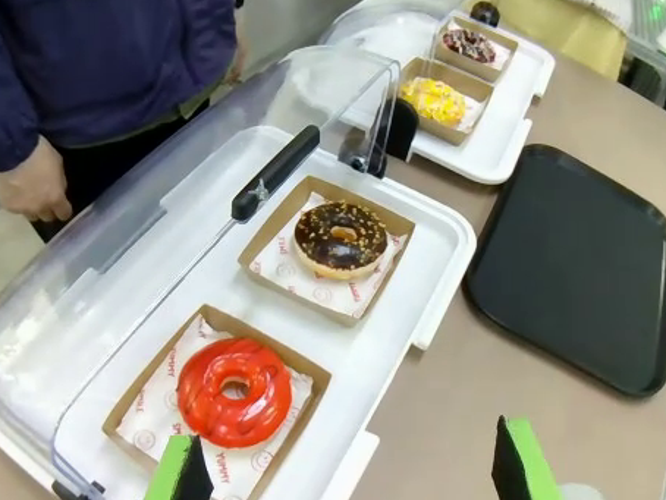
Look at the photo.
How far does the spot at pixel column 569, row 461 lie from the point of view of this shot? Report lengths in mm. Roughly 432 mm.
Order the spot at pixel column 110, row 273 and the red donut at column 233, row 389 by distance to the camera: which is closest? The red donut at column 233, row 389.
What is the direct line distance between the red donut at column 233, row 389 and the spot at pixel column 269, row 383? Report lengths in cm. Roughly 3.2 cm.
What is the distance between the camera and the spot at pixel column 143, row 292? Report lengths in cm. Roughly 48.6 cm.
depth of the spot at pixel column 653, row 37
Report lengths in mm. Roughly 1212 mm.
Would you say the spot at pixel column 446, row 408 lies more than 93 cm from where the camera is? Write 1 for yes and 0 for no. 0
